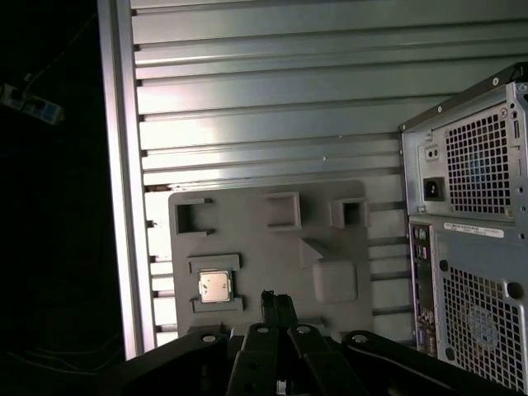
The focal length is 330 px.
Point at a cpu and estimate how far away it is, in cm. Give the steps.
Position in the image: (215, 287)
Endpoints: (198, 287), (231, 284)
Span in pixels = √((231 − 198)² + (287 − 284)²) = 33 px
Physical span ≈ 3.5 cm
Distance from the camera = focal length × physical span / span in pixels = 330 × 3.5 / 33 = 35.0 cm
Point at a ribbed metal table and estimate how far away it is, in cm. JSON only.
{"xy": [264, 99], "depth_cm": 36.7}
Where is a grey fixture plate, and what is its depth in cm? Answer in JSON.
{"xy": [264, 239], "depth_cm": 36.2}
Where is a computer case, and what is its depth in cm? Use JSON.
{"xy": [470, 232], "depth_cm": 25.1}
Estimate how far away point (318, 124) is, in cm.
36.8
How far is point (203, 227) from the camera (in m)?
0.363
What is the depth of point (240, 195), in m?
0.363
